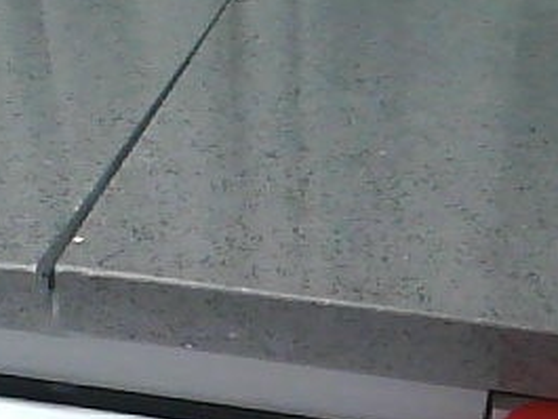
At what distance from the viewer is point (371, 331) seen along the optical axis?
1.605ft

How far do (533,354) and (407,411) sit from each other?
3.27 inches

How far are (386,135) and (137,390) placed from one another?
22.3 cm

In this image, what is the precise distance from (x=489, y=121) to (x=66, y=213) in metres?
0.28

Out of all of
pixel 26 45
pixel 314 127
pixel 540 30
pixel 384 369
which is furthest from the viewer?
pixel 540 30

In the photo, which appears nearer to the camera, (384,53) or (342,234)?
(342,234)

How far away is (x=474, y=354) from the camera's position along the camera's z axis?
48.5cm

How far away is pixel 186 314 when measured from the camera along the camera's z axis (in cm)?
50.3

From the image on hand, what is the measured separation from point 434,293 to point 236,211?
12.0cm

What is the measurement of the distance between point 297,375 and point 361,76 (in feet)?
0.89

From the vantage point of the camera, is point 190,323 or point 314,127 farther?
point 314,127

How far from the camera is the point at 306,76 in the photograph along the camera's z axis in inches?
28.60

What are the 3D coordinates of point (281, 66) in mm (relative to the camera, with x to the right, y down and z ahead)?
(1, -101, 744)

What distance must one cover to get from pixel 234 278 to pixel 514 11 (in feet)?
1.51

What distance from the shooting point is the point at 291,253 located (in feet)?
1.71

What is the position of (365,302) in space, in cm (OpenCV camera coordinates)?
(4.0, 4.3, 48.6)

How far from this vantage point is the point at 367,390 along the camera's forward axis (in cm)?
53.0

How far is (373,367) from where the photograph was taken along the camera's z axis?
0.50 m

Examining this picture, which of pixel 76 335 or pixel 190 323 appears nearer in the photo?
pixel 190 323

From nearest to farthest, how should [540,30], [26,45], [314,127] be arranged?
[314,127]
[26,45]
[540,30]

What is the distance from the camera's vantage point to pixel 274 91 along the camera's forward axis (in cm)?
70.2

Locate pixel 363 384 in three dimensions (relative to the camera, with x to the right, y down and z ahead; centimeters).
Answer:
(4.3, 8.9, 52.9)

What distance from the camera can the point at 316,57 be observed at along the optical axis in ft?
2.49
